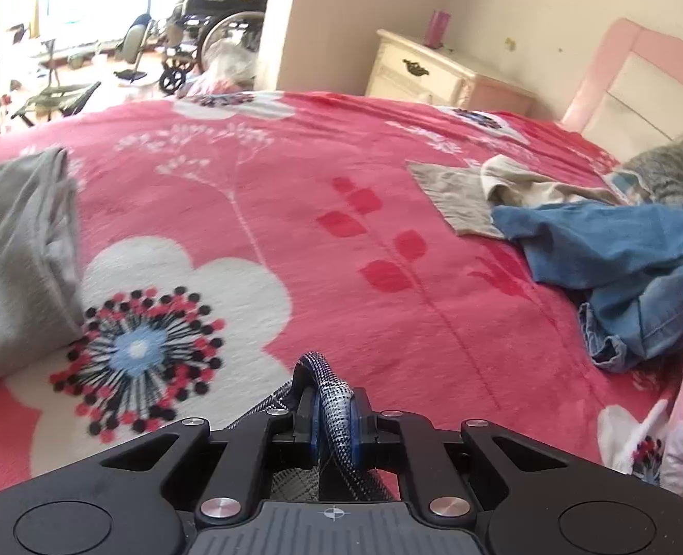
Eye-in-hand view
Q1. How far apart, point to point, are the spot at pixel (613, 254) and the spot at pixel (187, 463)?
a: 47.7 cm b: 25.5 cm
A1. a

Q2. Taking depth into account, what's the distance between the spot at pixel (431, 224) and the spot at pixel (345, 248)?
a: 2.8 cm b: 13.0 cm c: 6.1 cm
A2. b

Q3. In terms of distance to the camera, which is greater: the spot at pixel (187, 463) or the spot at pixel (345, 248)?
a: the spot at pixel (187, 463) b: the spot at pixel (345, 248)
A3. b

